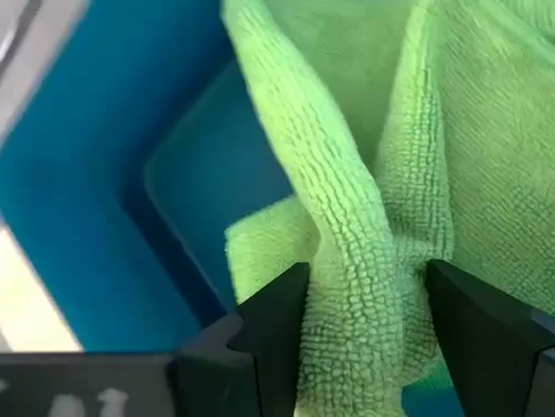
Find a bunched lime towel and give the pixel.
(466, 174)
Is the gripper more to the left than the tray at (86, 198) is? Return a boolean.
False
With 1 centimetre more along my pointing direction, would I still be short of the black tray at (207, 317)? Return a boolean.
Not in the image.
